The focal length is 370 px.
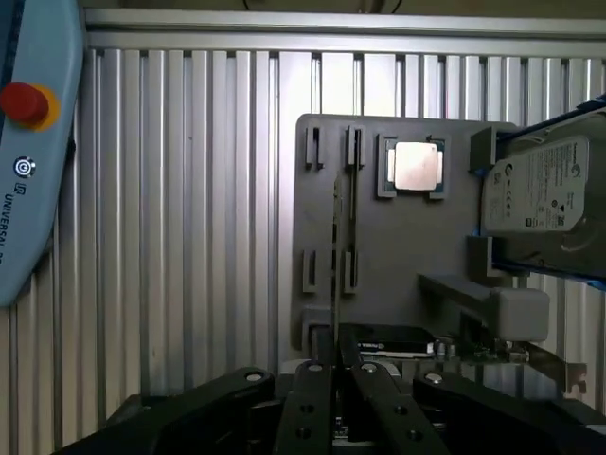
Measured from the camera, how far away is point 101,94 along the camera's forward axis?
13.37 inches

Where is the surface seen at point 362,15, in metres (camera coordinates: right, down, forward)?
(0.057, -0.204, 0.348)

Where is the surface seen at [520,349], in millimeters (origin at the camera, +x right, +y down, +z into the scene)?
(162, 87, 274)

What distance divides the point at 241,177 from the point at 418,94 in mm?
185

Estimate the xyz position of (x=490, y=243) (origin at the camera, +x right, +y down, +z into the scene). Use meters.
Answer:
(0.156, 0.009, 0.307)

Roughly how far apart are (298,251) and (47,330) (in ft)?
0.79

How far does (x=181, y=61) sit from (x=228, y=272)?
20.0 centimetres

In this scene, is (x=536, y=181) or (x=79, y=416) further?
(x=79, y=416)

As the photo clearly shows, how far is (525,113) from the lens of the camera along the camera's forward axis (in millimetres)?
357

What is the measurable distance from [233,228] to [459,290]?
19.9cm

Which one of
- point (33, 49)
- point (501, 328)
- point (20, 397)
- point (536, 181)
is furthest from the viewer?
point (20, 397)

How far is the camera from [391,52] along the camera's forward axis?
1.150ft

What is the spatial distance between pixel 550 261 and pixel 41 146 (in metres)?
0.39

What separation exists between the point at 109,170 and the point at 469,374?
0.39 meters

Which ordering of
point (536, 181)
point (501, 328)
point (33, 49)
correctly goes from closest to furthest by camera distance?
1. point (501, 328)
2. point (536, 181)
3. point (33, 49)

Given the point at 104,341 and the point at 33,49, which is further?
the point at 104,341

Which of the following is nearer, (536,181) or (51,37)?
(536,181)

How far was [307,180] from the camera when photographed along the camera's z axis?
13.40 inches

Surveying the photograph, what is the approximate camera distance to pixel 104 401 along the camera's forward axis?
339 millimetres

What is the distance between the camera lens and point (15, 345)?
336mm

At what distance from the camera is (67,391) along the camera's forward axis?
0.34 meters

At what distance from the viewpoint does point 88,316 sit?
33.9 centimetres

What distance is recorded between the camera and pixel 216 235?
344 millimetres
